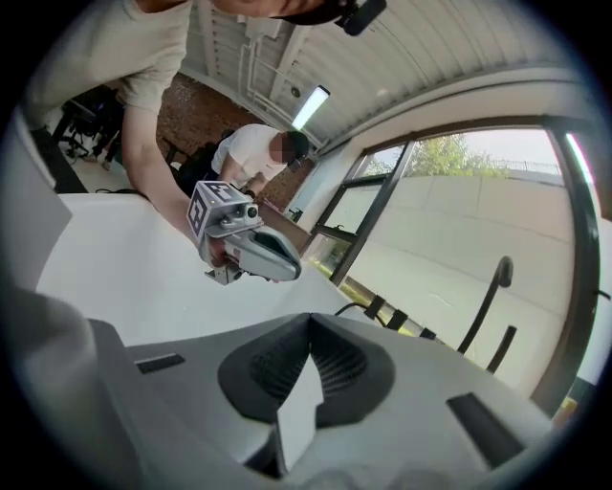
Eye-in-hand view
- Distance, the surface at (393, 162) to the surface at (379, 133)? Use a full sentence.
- The surface at (393, 162) and the surface at (379, 133) sit about 60.6 centimetres from each other.
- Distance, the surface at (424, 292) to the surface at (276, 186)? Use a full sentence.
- The surface at (424, 292) and the surface at (276, 186) sit about 318.9 centimetres from each other.
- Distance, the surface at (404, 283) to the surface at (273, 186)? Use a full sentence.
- The surface at (404, 283) and the surface at (273, 186) sit about 306.6 centimetres from each other.
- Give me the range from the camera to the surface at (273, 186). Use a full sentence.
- Looking through the camera, the surface at (273, 186) is about 307.9 centimetres away.
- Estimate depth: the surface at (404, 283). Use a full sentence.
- Along the camera's viewing axis, the surface at (404, 283) is 84.7 centimetres out.
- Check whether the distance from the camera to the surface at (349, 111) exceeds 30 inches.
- yes
